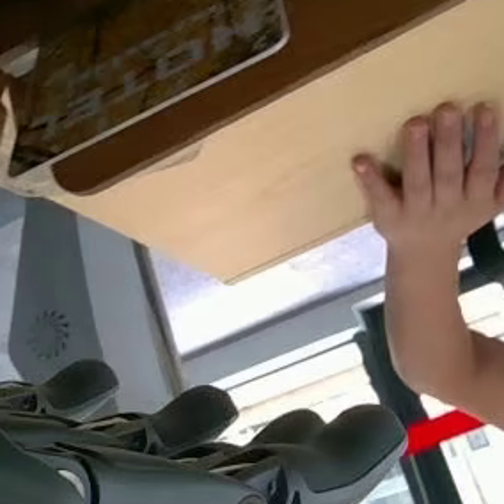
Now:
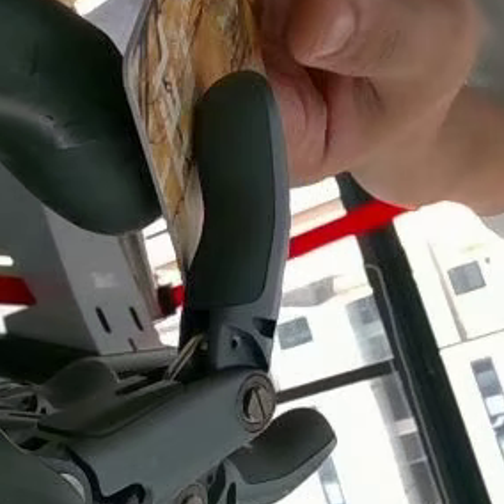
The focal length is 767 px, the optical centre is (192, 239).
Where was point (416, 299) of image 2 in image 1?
[450, 487]
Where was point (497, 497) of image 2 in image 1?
out of view
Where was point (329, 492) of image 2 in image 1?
out of view
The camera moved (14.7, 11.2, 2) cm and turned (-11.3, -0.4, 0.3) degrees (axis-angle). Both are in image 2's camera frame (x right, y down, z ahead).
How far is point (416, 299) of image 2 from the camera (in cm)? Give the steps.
Match in image 1: (450, 487)
Lens distortion: small
With the camera's turn undone = (450, 487) rotated by (11.3, 0.4, -0.3) degrees = (446, 327)
Parallax in x = 446 - 416 = 30 px
Pixels from centre = 446 - 192 = 254 px
Depth = (focal length * move right - pixels from centre * move ahead) / parallax = (767 * 14.7 - 254 * 2) / 30 = (11274.9 - 508) / 30 = 10766.9 / 30 = 358.9 cm
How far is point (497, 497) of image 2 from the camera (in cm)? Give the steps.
Match in image 1: out of view, so can't triangulate
Estimated depth: about 337.9 cm
